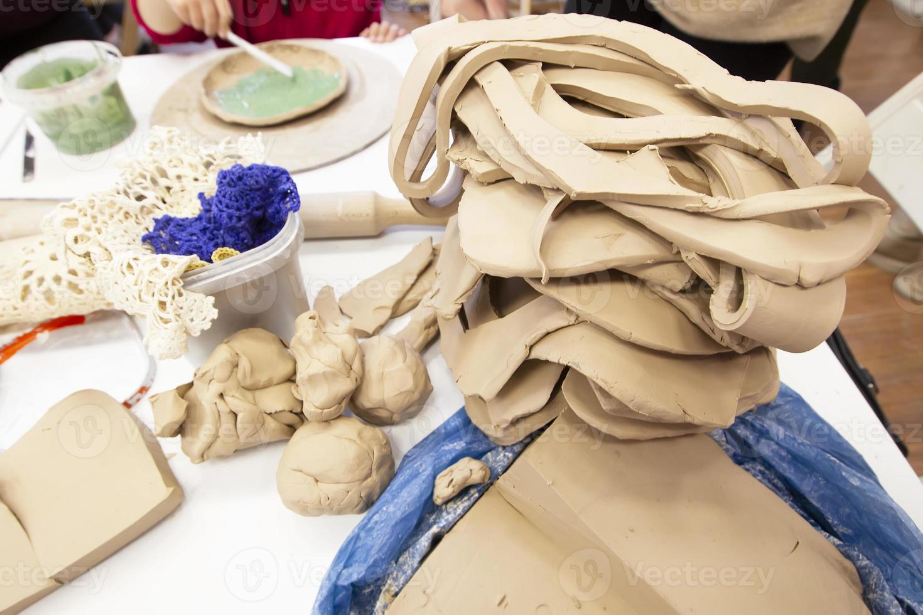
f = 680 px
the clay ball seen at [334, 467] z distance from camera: 0.485 metres
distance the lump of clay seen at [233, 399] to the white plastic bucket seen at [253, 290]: 0.092 metres
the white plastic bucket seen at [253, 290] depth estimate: 0.543 metres
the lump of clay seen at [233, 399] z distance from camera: 0.499 metres
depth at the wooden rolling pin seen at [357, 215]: 0.700 metres
